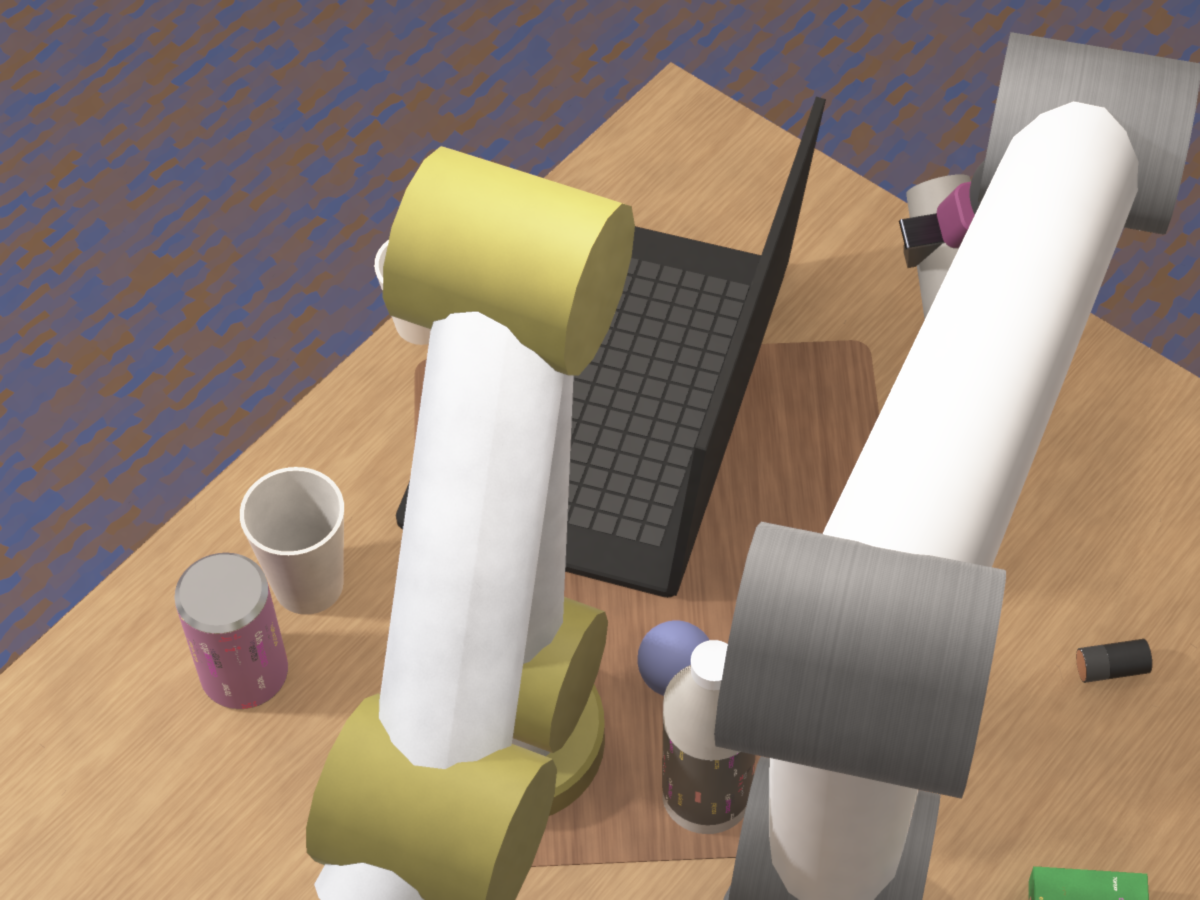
How far away does point (567, 744) sit from the point where this was shot (m)? Answer: 1.68m
Please estimate how far the can at (232, 630) lies from the cup at (296, 525). In m, please. Answer: 0.16m
Verify: the bottle at (691, 754) has smaller depth from the camera than point (797, 255). Answer: yes
From the camera, how far is the cup at (296, 525) (m)? Answer: 1.78m
How long would a straight line from the bottle at (691, 754) to point (665, 880) be (m)? Answer: 0.13m
Verify: point (703, 30) has smaller depth from the camera than point (665, 880). Answer: no
